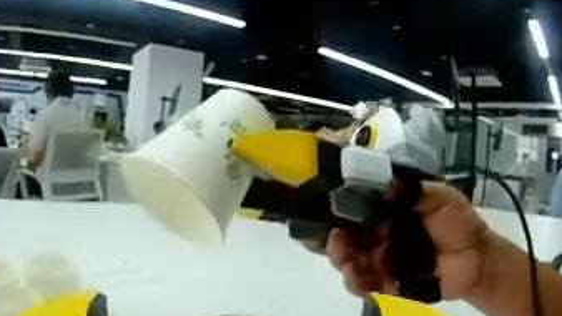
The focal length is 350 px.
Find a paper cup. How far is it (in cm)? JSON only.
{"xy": [188, 180], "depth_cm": 17.9}
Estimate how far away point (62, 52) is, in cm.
516.9
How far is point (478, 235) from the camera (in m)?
0.212
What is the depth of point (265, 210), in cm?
25.2
